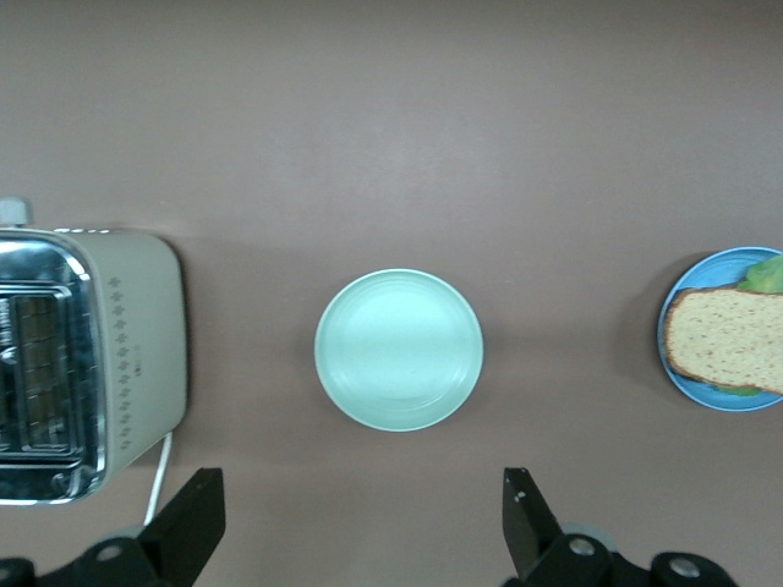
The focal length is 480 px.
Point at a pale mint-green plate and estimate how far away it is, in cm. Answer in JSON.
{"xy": [398, 336], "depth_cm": 58.1}
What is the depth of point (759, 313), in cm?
54.3
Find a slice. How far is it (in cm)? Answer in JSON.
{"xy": [722, 330], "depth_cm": 54.8}
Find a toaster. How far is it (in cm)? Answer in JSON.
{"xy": [93, 355], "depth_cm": 41.4}
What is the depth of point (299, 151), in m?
0.557
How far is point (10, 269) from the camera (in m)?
0.397
